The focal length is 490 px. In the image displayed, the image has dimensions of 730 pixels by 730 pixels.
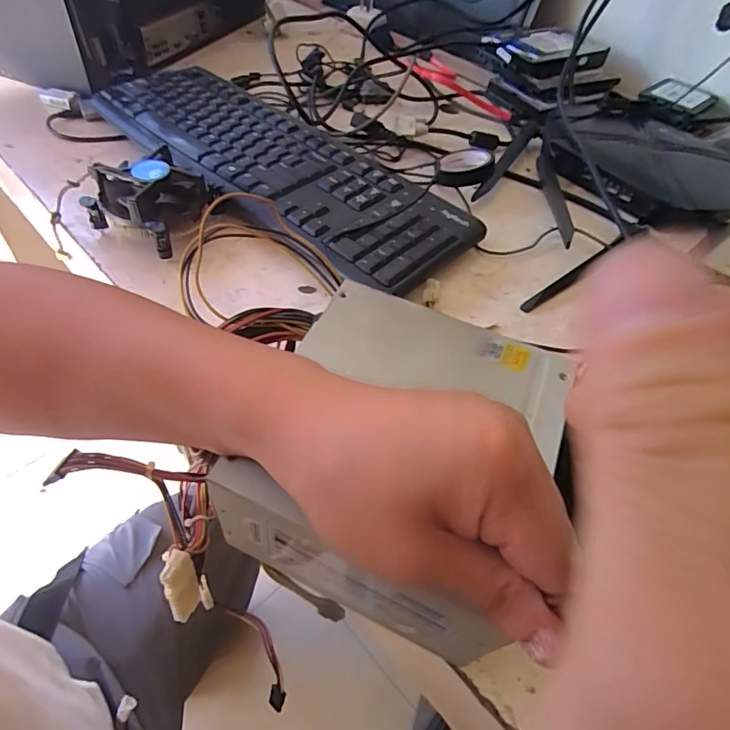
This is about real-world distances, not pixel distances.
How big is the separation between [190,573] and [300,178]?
13.51 inches

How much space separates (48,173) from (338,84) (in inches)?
13.64

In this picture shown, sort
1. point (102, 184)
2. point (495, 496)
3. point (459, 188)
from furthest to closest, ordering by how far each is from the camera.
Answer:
point (459, 188) > point (102, 184) > point (495, 496)

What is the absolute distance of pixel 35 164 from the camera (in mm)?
463

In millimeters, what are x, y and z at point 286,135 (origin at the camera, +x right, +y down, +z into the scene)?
(-82, -234, 490)

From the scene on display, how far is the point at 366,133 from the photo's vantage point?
1.769ft

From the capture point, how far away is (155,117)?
484 millimetres

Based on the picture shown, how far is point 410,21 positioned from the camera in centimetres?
72.6

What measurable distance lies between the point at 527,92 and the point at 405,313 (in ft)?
1.75

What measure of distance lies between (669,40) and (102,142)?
0.69m

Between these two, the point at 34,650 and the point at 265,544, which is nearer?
the point at 265,544

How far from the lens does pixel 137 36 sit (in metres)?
0.57

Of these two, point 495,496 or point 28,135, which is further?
point 28,135

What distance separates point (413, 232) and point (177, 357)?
27.4 cm

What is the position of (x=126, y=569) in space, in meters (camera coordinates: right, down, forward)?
(-0.247, 0.209, 0.487)

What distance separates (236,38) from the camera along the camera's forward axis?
2.213 feet

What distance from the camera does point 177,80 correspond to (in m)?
0.52

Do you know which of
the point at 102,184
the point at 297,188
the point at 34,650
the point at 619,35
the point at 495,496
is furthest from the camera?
the point at 619,35

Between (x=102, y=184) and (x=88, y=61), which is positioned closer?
(x=102, y=184)

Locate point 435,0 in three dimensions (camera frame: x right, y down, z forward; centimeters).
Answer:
(9.9, -53.0, 71.1)

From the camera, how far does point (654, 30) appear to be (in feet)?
2.03

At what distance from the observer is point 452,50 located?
70.8 cm

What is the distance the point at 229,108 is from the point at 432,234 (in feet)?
0.89
